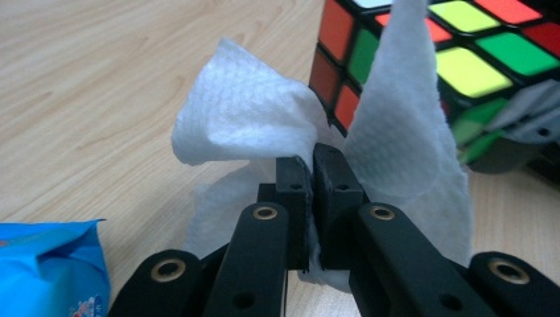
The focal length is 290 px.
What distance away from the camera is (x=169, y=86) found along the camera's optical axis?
233 mm

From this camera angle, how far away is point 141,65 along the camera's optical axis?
0.798 ft

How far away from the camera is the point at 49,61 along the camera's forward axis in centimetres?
22.9

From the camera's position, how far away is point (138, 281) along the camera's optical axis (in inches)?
2.14

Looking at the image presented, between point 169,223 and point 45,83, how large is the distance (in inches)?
6.12

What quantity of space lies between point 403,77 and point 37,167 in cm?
20.7

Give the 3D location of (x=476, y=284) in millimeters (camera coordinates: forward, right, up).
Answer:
(57, 40, -25)

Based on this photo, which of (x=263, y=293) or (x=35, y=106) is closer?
(x=263, y=293)

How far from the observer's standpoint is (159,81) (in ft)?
0.770

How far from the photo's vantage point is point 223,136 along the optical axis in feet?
0.356

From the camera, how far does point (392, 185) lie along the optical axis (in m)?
0.096

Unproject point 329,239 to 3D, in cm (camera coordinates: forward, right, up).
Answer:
(7.8, 1.4, -2.2)

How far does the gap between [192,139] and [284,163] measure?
0.138ft

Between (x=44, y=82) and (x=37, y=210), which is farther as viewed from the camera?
(x=44, y=82)

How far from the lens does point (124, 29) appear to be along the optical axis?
0.885 feet

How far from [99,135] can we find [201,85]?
0.125 m

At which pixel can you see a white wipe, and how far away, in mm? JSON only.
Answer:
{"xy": [243, 119], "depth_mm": 110}

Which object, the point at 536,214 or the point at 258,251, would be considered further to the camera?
the point at 536,214
